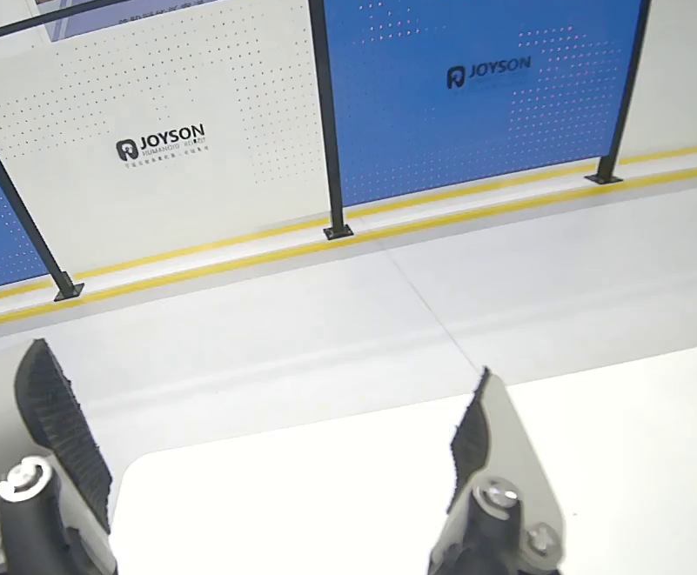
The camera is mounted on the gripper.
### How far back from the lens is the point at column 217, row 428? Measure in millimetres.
About 1253 millimetres.

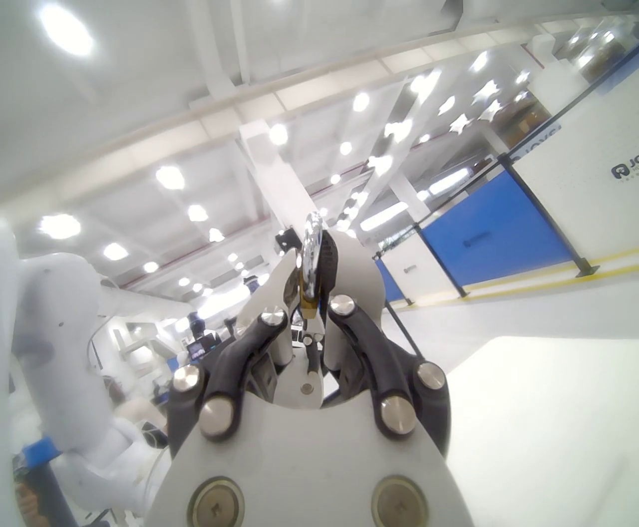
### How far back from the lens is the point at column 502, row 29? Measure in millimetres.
About 5783 millimetres.

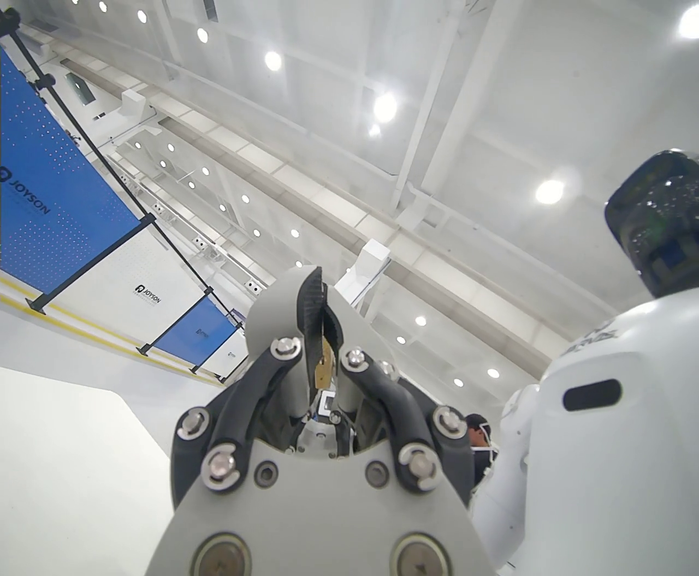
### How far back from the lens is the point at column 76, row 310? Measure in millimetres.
About 2209 millimetres.

